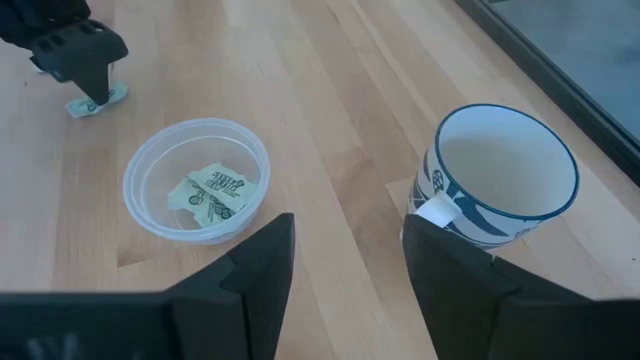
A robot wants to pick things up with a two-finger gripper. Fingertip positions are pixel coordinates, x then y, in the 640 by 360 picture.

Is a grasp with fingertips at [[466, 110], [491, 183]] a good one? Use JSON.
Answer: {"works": true}

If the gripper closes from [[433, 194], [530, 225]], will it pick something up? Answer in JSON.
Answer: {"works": false, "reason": "too_narrow"}

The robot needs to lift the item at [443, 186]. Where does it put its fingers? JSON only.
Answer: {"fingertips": [[411, 189], [554, 231]]}

